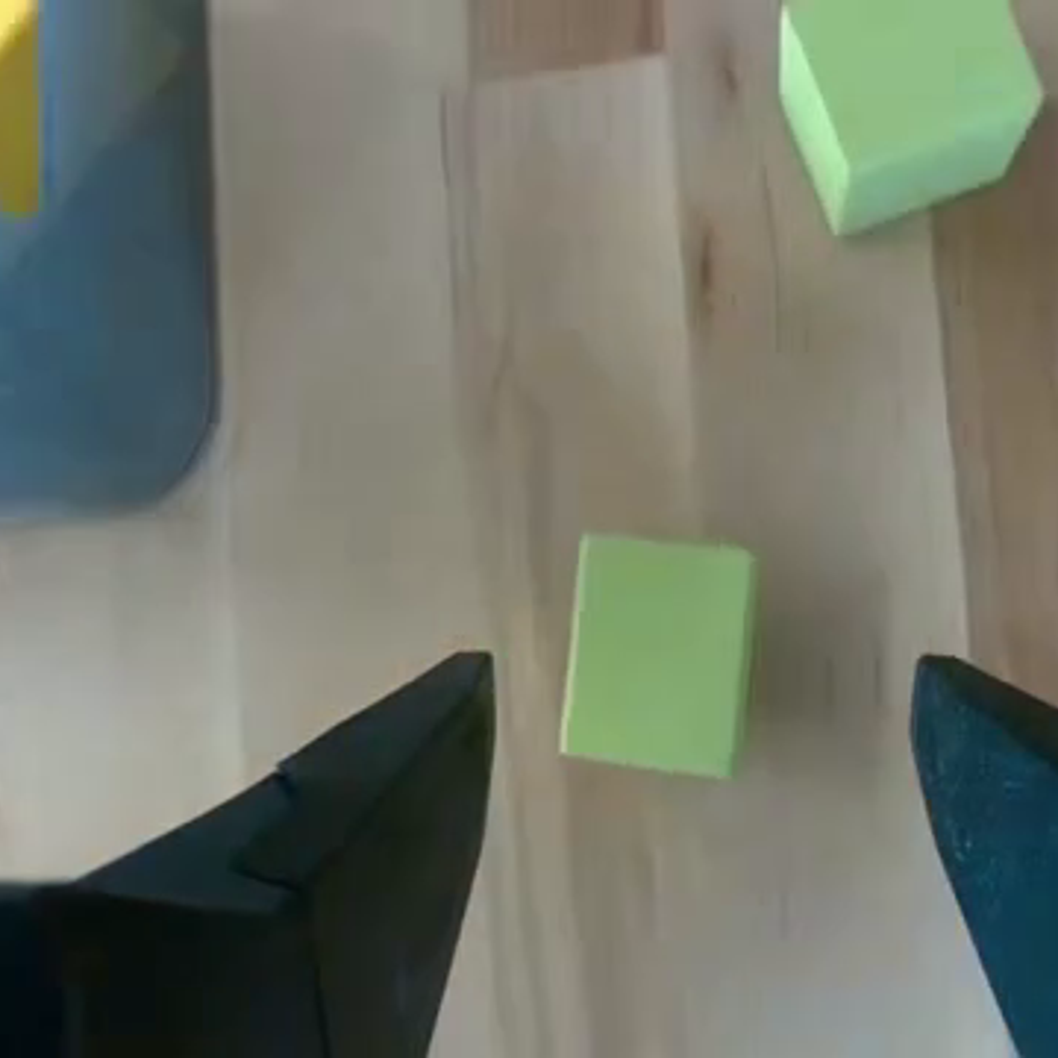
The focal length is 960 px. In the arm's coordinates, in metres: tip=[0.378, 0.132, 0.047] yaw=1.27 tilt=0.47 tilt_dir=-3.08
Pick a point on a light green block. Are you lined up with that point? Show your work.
Light green block: pixel (656, 653)
Spot straight below the gripper: (743, 683)
Gap right in the image: about -0.013 m
Gap up in the image: about 0.004 m
Image right, in the arm's axes = (cos(yaw), sin(yaw)) = (cos(1.27), sin(1.27)) = (0.296, 0.955)
Image up, in the arm's axes = (-sin(yaw), cos(yaw)) = (-0.955, 0.296)
Move = gap right * image right + gap up * image up = -0.013 * (0.296, 0.955) + 0.004 * (-0.955, 0.296) = (-0.008, -0.011) m
Target = tip + move = (0.378, 0.132) + (-0.008, -0.011) = (0.370, 0.121) m
Distance to move = sqrt((-0.008)^2 + (-0.011)^2) = 0.014 m
Lined up (within 0.02 m)? 0.014 < 0.02, so yes
